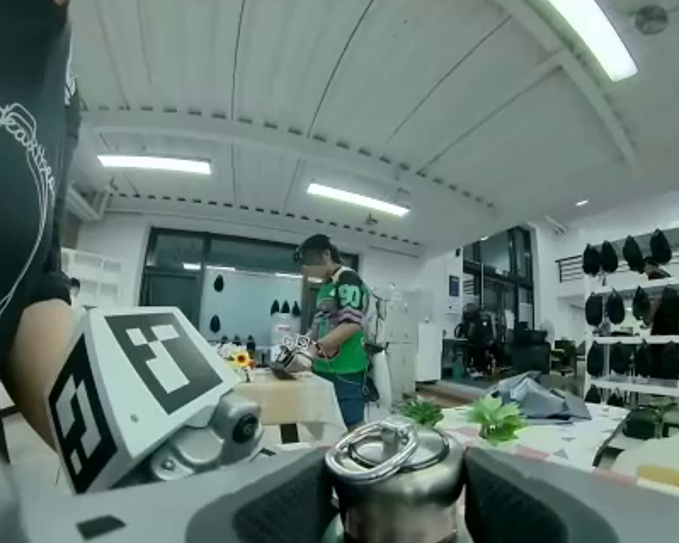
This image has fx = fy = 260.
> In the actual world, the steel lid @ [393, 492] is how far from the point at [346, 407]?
About 143 centimeters
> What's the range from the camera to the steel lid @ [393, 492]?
About 6 centimeters
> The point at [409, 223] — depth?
About 407 centimeters
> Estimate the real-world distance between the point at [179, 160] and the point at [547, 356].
About 421 centimeters
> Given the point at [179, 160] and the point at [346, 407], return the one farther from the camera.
The point at [179, 160]
